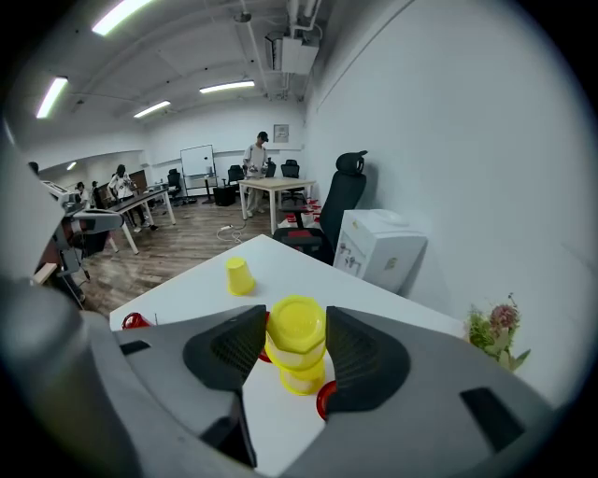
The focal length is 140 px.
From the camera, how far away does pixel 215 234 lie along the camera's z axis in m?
2.141

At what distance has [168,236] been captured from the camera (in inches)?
79.87

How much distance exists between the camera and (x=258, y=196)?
2837mm

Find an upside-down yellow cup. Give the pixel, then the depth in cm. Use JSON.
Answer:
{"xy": [297, 326], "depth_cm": 9.6}

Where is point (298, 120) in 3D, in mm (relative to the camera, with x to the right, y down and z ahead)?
(32, -3543, 3631)

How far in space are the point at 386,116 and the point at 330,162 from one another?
113.1cm

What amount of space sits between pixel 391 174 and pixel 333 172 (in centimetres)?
106.7

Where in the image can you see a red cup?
(324,402)

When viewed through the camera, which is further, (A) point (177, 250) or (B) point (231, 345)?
(A) point (177, 250)

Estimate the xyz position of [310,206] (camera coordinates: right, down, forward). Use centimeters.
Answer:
(18.2, -40.8, 192.2)

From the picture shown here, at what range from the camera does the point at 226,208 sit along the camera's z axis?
328.6cm

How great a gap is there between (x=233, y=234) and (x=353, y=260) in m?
2.019

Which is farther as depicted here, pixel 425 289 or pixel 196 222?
pixel 196 222

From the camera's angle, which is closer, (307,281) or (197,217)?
(307,281)

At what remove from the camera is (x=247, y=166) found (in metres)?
2.416

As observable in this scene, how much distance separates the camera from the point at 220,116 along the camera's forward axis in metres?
3.225

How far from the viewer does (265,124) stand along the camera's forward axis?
3577mm

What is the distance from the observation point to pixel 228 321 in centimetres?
6.6

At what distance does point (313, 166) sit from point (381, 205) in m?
2.307
